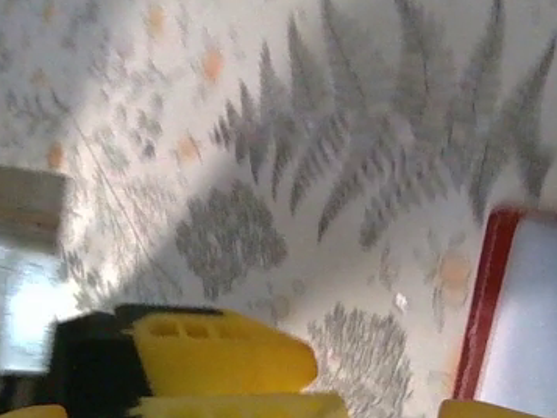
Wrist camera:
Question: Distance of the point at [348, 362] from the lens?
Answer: 23.3 cm.

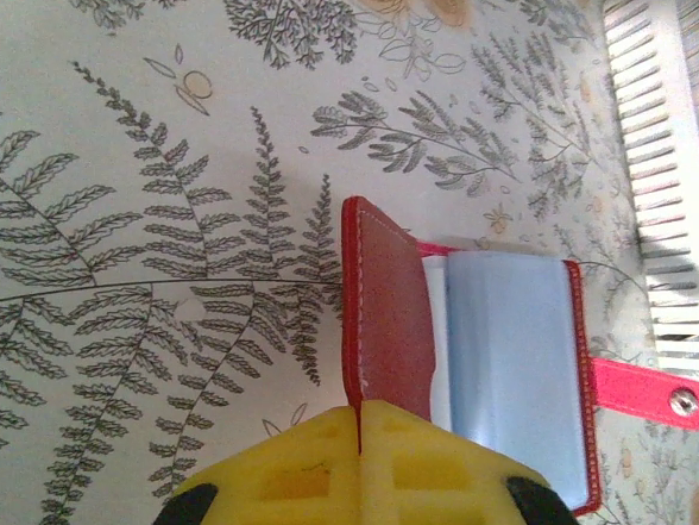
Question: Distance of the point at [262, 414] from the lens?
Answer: 11.8 cm.

